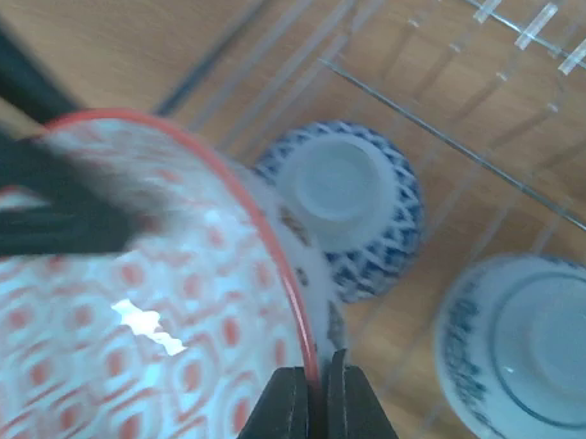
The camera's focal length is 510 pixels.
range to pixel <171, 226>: 0.149 meters.
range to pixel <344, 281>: 0.280 meters.
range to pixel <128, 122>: 0.112 meters.
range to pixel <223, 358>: 0.155 meters.
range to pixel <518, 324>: 0.247 meters.
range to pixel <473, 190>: 0.350 meters.
